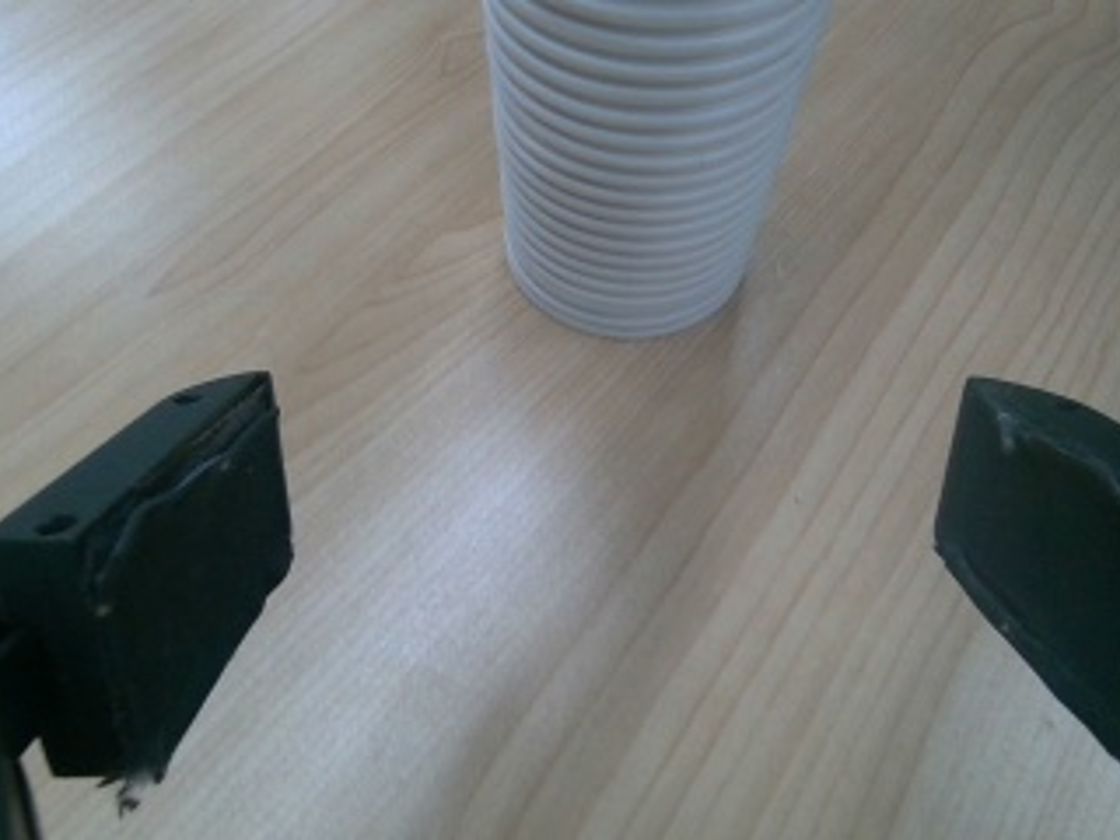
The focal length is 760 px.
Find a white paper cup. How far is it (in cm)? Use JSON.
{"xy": [645, 85], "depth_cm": 15.4}
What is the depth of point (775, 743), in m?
0.165
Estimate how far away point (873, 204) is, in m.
0.239
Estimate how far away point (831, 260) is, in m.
0.228
